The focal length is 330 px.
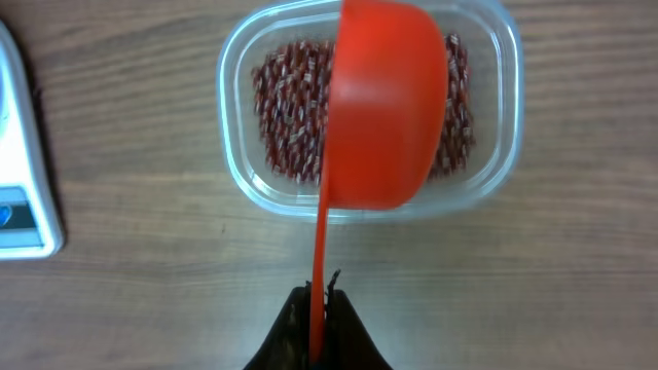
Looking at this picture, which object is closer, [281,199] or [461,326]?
[281,199]

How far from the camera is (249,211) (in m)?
0.264

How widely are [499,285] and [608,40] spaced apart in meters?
0.185

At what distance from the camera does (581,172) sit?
234mm

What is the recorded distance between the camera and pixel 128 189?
27.2 cm

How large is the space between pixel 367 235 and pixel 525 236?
0.116 metres

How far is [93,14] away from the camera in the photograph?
0.253m

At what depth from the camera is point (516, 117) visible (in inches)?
6.56

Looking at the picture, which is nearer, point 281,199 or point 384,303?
point 281,199

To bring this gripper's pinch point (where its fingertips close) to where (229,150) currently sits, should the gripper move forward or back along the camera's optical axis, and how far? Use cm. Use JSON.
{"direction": "forward", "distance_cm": 8.8}

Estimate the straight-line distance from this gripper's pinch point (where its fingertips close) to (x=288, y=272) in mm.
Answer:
180

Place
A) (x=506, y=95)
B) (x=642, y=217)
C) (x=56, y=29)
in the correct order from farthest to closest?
1. (x=56, y=29)
2. (x=642, y=217)
3. (x=506, y=95)

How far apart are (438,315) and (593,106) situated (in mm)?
186

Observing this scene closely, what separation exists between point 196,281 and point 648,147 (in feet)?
1.147

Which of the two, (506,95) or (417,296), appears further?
(417,296)

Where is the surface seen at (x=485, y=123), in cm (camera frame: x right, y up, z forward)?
(9.0, 3.4, 18.8)

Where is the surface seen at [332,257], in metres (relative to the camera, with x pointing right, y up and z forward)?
(0.005, -0.058, 0.263)

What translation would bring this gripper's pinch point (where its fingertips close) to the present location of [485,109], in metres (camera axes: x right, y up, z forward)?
(0.090, 0.077, 0.093)

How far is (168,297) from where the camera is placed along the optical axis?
28.3 cm

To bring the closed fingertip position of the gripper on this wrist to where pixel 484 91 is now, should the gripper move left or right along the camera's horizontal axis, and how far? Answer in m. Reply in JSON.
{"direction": "right", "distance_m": 0.090}

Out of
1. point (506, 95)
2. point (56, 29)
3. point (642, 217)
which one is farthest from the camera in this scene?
point (56, 29)

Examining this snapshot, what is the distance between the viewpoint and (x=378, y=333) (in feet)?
0.879

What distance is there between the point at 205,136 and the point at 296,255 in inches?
4.64

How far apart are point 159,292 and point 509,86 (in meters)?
0.298

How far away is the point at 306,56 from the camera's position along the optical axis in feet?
0.682

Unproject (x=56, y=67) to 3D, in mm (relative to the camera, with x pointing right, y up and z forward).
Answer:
(-215, 92, 263)

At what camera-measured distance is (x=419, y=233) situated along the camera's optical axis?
0.253m
